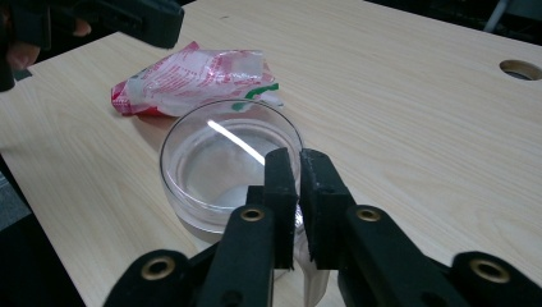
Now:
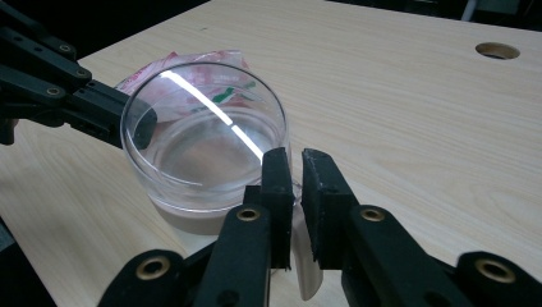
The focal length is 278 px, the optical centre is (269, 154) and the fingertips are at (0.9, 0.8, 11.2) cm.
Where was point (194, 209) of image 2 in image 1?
[207, 219]
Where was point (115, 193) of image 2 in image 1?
[131, 183]
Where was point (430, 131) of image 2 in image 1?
[443, 150]
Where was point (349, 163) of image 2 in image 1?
[359, 175]
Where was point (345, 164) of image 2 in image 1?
[355, 175]
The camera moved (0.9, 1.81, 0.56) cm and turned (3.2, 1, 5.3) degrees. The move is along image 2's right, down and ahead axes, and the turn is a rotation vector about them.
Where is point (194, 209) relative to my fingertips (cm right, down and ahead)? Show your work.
Match in image 1: (207, 219)
Lens distortion: small
Corrected for the turn = (207, 219) rotated by (-3.2, -1, -5.3) degrees = (208, 242)
Disparity in y = 242 - 209 = 33 px
Pixels from centre = 242 - 154 = 88 px
Depth = (focal length * move down - pixels from centre * move ahead) / disparity = (278 * 1.81 - 88 * 0.56) / 33 = (503.18 - 49.28) / 33 = 453.9 / 33 = 13.8 cm
Right of the camera = (x - centre x) * depth / focal length = (194 - 269) * 13.8 / 278 = -3.7 cm
Down from the camera = (y - centre y) * depth / focal length = (209 - 154) * 13.8 / 278 = 2.7 cm
From the fingertips = (right, down, depth) - fingertips = (-3.7, 2.7, 13.8) - (0.9, 0.8, 11.2) = (-4.6, 1.9, 2.6) cm
If I closed now, would that point be between the fingertips? no
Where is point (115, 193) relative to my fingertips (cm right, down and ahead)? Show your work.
Match in image 1: (131, 183)
Lens distortion: small
Corrected for the turn = (131, 183) rotated by (-3.2, -1, -5.3) degrees = (128, 212)
Disparity in y = 212 - 193 = 19 px
Pixels from centre = 212 - 154 = 58 px
Depth = (focal length * move down - pixels from centre * move ahead) / disparity = (278 * 1.81 - 58 * 0.56) / 19 = (503.18 - 32.48) / 19 = 470.7 / 19 = 24.8 cm
Right of the camera = (x - centre x) * depth / focal length = (115 - 269) * 24.8 / 278 = -13.7 cm
Down from the camera = (y - centre y) * depth / focal length = (193 - 154) * 24.8 / 278 = 3.5 cm
From the fingertips = (right, down, depth) - fingertips = (-13.7, 3.5, 24.8) - (0.9, 0.8, 11.2) = (-14.6, 2.7, 13.6) cm
If I closed now, would that point be between the fingertips? no
